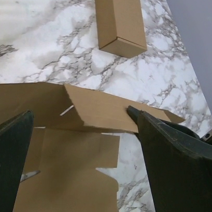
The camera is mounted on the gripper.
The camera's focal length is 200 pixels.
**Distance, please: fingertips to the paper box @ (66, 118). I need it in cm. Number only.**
13

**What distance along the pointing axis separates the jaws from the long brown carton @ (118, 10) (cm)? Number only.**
29

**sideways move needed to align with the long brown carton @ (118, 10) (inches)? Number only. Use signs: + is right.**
2

